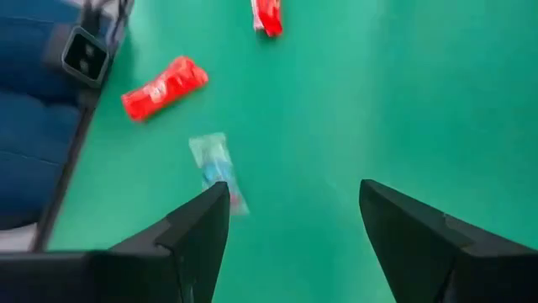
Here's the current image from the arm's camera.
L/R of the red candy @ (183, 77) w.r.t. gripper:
left
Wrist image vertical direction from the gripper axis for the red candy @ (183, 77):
up
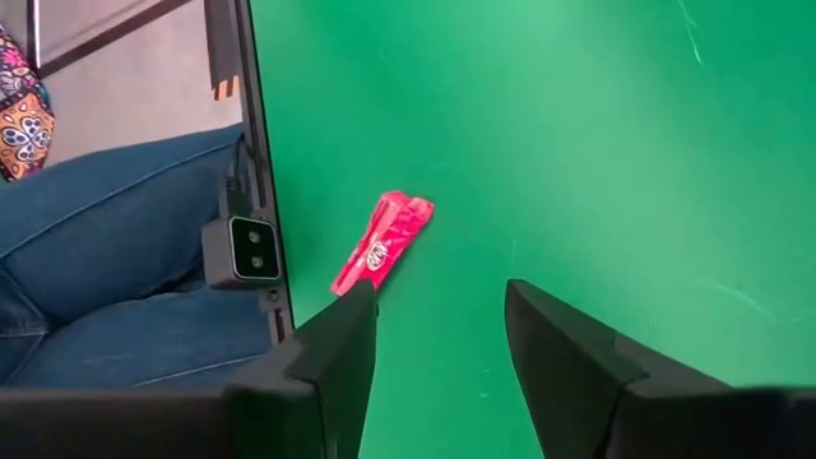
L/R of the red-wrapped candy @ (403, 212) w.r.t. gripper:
left
